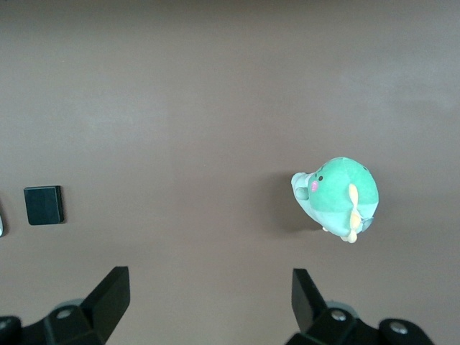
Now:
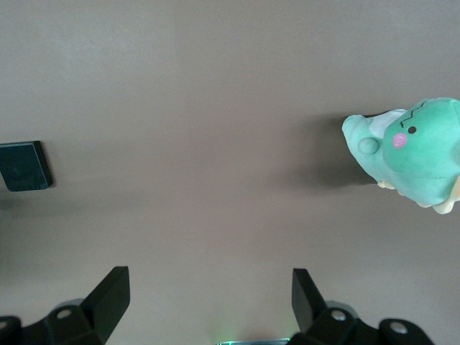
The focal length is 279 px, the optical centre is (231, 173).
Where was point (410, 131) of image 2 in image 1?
[319, 179]
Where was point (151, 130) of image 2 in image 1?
[144, 180]
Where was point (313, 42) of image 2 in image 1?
[265, 120]
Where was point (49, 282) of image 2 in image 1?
[44, 312]
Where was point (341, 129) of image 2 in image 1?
[290, 183]
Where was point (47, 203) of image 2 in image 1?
[56, 236]
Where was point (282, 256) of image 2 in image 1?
[249, 295]
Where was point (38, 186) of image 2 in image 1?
[52, 222]
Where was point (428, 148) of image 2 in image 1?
[329, 190]
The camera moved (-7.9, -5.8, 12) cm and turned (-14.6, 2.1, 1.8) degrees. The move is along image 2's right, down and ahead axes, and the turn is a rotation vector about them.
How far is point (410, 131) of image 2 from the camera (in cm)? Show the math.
Match in image 1: (319, 179)
Lens distortion: small
Corrected for the turn = (319, 179) rotated by (14.6, -2.1, -1.8) degrees = (309, 104)
Shift in x = 309 - 410 = -101 px
Pixels from centre = 309 - 231 = 78 px
Depth = (focal length * move right - pixels from centre * move ahead) / shift = (279 * (-7.9) - 78 * 12) / (-101) = (-2204.1 - 936) / (-101) = -3140.1 / (-101) = 31.1 cm
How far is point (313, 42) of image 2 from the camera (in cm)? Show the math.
Match in image 1: (265, 120)
Lens distortion: small
Corrected for the turn = (265, 120) rotated by (14.6, -2.1, -1.8) degrees = (254, 40)
Shift in x = 254 - 313 = -59 px
Pixels from centre = 254 - 231 = 23 px
Depth = (focal length * move right - pixels from centre * move ahead) / shift = (279 * (-7.9) - 23 * 12) / (-59) = (-2204.1 - 276) / (-59) = -2480.1 / (-59) = 42.0 cm
